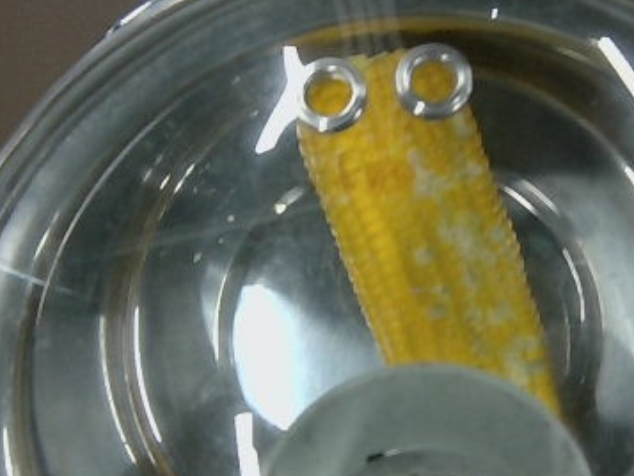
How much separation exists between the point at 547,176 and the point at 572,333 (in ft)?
0.183

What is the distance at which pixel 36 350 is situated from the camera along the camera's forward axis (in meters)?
0.226

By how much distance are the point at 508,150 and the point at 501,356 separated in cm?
6.5

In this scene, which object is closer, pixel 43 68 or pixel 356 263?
pixel 356 263

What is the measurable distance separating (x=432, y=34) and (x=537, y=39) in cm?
2.6

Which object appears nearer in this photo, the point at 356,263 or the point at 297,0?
the point at 297,0

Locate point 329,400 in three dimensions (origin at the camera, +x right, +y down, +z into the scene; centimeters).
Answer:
(0.3, 3.3, 17.2)

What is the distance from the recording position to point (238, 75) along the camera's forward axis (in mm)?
212

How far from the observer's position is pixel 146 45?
0.647 ft

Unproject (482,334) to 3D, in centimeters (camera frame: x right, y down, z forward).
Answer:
(4.7, 2.8, 23.5)

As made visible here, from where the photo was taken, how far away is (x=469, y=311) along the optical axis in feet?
0.768

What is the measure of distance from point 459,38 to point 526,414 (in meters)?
0.097

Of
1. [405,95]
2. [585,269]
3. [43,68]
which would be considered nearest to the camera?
[405,95]

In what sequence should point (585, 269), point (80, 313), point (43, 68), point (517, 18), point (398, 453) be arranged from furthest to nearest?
1. point (43, 68)
2. point (585, 269)
3. point (80, 313)
4. point (517, 18)
5. point (398, 453)

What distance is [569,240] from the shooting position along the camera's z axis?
26.6cm

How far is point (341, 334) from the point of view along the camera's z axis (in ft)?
0.959

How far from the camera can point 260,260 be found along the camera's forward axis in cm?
28.7

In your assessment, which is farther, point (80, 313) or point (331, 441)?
point (80, 313)

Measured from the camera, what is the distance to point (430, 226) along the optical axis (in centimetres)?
23.0

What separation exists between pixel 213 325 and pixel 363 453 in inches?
5.18

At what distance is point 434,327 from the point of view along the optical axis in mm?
235

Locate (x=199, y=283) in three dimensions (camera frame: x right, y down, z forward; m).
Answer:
(-0.039, 0.015, 0.280)

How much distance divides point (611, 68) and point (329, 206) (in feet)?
0.286
